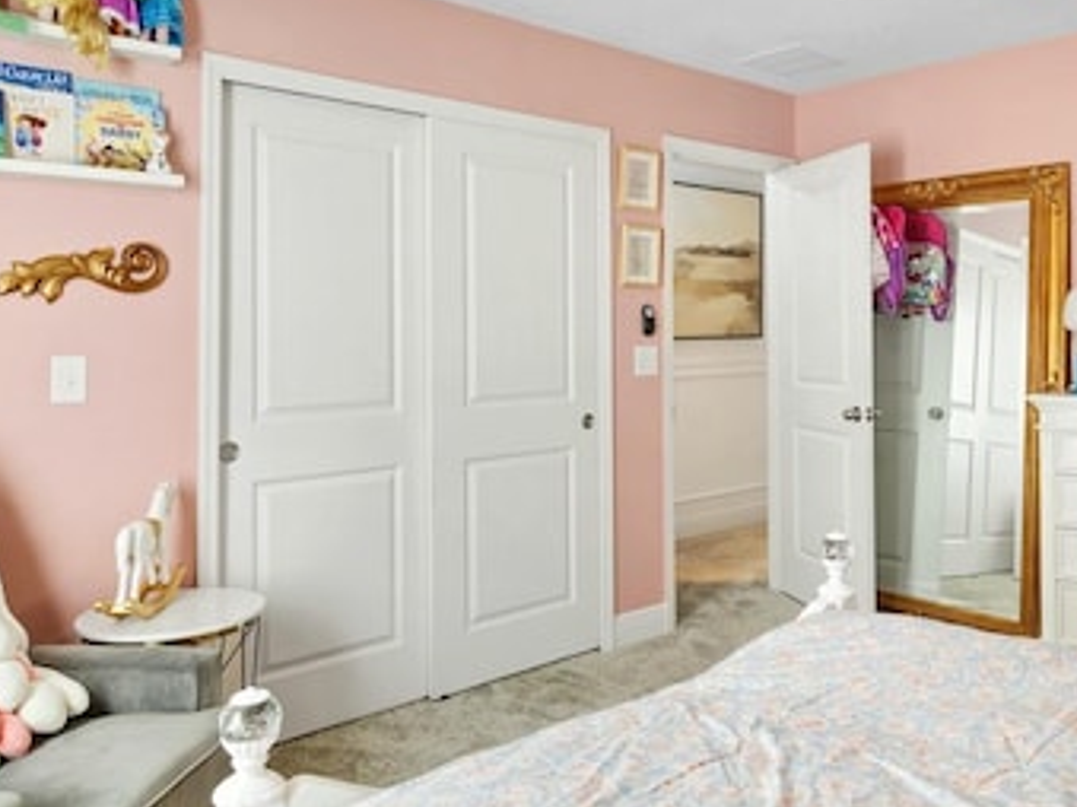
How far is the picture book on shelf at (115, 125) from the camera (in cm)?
270.9
